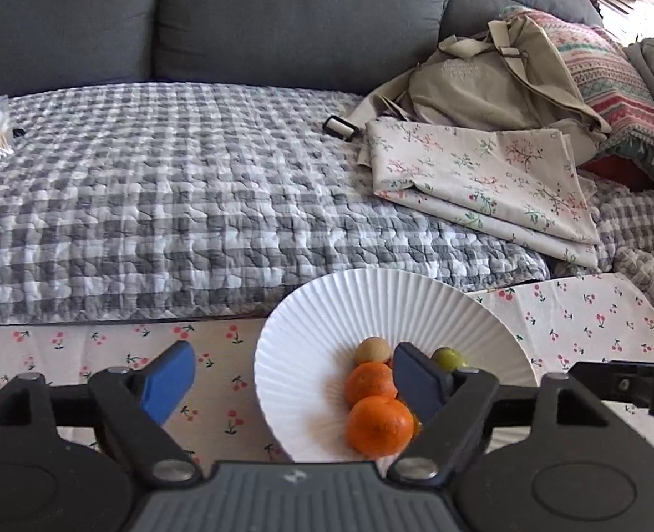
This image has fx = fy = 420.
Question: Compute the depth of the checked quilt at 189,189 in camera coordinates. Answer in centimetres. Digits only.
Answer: 38

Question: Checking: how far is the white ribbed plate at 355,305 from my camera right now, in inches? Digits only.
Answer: 13

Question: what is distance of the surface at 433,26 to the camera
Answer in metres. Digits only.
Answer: 0.73

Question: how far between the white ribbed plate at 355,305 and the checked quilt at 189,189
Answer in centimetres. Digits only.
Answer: 19

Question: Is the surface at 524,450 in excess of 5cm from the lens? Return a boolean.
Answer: True

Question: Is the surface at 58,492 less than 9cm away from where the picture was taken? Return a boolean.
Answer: True

